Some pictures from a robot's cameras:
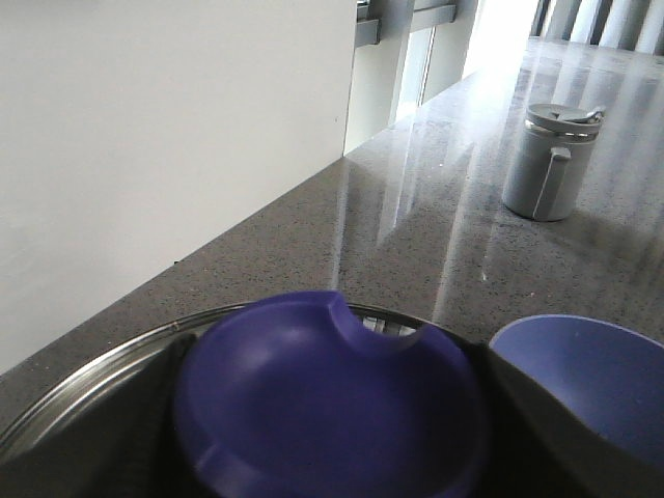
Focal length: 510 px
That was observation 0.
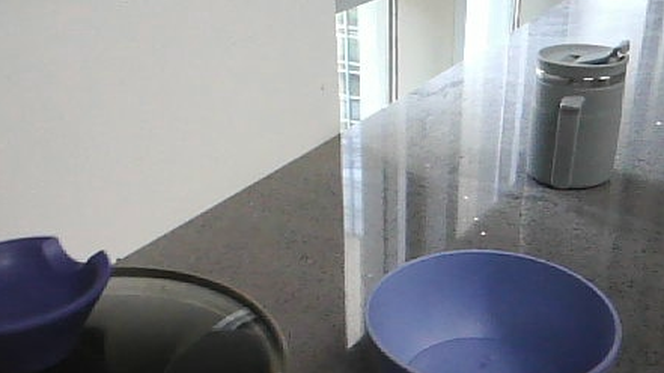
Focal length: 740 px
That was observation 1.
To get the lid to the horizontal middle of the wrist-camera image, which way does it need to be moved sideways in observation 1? left
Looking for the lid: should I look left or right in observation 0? right
